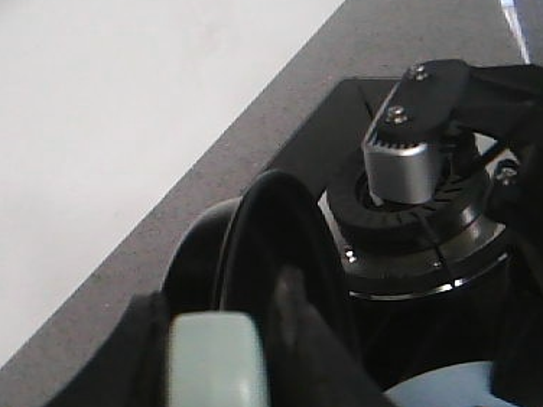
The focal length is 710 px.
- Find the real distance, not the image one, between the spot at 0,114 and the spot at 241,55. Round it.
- 0.27 metres
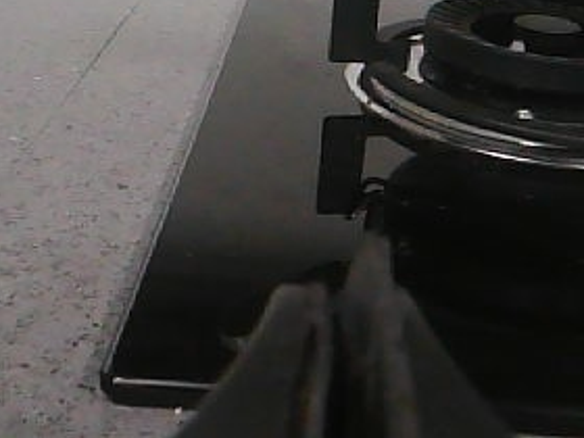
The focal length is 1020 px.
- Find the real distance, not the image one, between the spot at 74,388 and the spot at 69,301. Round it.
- 0.04 metres
